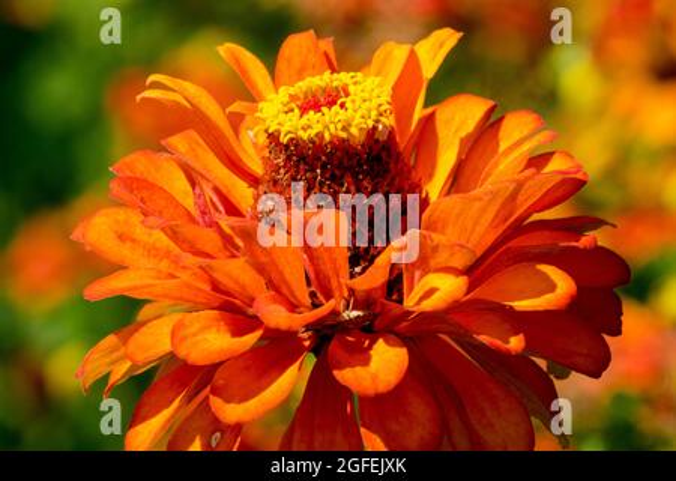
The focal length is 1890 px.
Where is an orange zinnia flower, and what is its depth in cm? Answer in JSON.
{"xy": [344, 295], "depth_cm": 28.1}
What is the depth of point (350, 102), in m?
0.296
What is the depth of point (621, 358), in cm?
39.1
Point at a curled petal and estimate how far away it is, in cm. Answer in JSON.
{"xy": [481, 397], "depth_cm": 27.4}
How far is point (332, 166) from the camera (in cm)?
29.9
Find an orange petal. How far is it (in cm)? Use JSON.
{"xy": [567, 262], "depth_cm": 28.6}
